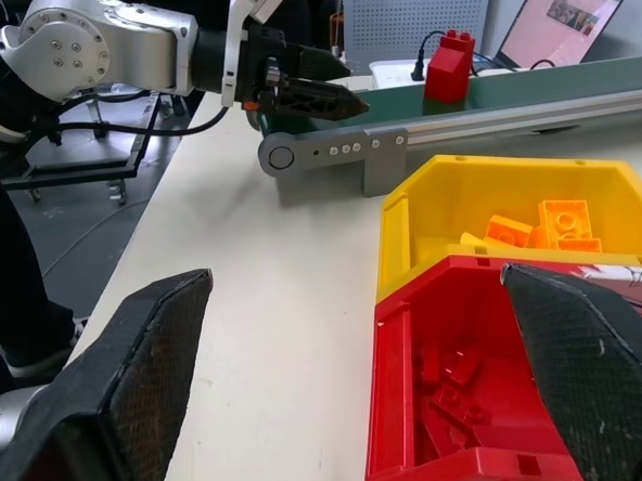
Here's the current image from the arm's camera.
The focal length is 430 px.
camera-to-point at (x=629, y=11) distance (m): 0.840
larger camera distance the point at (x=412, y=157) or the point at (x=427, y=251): point at (x=412, y=157)
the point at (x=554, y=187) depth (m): 0.316
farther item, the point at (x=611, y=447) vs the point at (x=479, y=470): point at (x=479, y=470)
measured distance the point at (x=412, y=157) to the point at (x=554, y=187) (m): 0.144
